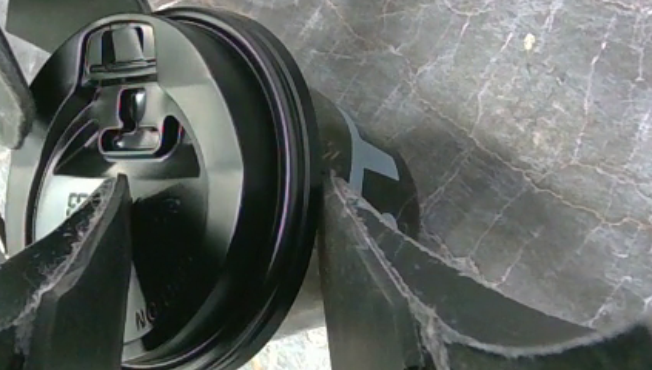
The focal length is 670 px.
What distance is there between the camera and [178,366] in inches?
5.40

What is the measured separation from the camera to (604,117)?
0.19m

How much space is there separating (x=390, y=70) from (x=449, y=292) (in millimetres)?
153

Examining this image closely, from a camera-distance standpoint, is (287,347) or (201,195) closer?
(201,195)

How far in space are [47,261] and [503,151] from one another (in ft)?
0.49

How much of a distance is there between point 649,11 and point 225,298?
0.14 meters

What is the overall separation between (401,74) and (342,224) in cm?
11.9

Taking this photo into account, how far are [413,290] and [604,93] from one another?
13.1cm

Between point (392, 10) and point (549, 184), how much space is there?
0.08 m

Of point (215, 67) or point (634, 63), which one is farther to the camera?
point (634, 63)

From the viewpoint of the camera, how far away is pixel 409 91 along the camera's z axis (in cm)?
22.6

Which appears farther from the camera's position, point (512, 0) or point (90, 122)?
point (512, 0)

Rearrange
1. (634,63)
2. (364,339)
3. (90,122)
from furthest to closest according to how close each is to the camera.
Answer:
(634,63) → (90,122) → (364,339)

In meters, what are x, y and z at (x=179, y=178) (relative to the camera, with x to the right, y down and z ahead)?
(-0.030, -0.001, 0.136)

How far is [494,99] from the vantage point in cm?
21.1

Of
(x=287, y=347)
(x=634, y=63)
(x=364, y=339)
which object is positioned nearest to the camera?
(x=364, y=339)

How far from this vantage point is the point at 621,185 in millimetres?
190

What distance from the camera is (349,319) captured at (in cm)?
11.5

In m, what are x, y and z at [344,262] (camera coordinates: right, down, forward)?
(0.003, 0.013, 0.118)

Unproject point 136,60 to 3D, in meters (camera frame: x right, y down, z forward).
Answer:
(-0.043, -0.028, 0.144)

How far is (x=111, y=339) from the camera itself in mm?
113

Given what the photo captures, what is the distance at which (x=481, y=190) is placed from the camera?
21.0cm

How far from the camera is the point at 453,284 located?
0.300 ft
